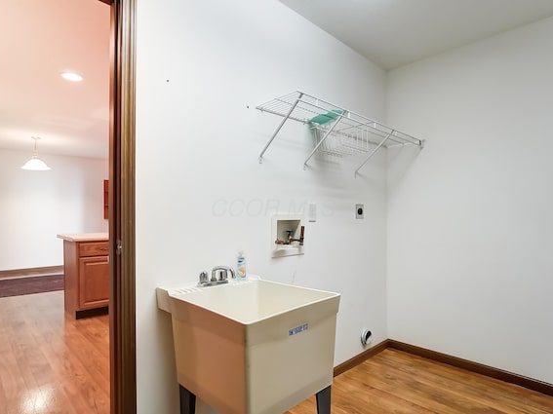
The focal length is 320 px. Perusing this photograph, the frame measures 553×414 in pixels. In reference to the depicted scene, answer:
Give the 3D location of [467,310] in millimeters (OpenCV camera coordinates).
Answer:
(1401, 758, 2366)

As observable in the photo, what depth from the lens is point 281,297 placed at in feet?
4.87

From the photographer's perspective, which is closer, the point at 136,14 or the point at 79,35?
the point at 136,14

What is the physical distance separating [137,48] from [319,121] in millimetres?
1110

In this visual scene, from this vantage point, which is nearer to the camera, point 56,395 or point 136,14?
point 136,14

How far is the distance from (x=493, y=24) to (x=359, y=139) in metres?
1.11

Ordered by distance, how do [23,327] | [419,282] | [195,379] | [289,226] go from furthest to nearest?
[23,327] > [419,282] > [289,226] > [195,379]

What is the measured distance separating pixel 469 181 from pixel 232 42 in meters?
1.92

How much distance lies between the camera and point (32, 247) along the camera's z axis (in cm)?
622

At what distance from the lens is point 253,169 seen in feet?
5.72

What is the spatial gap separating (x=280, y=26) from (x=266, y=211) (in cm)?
111

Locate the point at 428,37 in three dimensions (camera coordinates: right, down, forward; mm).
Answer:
(1077, -1201, 2283)

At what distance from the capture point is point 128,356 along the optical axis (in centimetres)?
126

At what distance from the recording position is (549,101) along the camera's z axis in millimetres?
2081

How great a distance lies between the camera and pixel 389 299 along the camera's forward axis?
277cm

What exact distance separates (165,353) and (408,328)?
2061 mm

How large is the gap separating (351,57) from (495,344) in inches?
90.9

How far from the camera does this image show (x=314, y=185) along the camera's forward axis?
2.13 metres

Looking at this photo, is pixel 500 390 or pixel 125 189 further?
pixel 500 390

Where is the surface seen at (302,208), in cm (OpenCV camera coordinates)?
(17, 1, 204)

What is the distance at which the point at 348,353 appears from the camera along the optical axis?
7.66ft

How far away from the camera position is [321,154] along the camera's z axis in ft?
7.11

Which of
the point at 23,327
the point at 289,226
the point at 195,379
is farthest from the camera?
the point at 23,327
